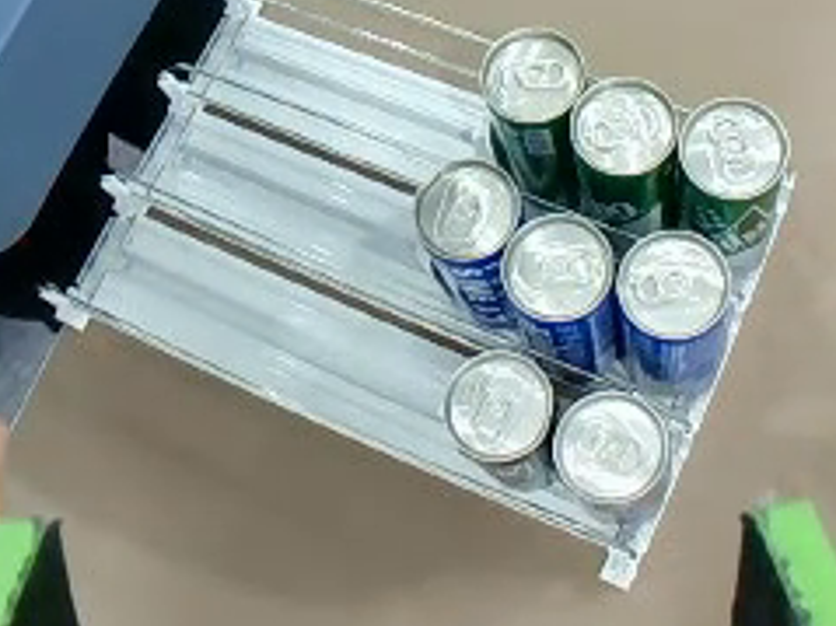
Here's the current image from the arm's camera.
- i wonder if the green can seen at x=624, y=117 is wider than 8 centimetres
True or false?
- False.
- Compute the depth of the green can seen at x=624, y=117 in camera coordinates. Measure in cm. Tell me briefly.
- About 59.2 centimetres from the camera.
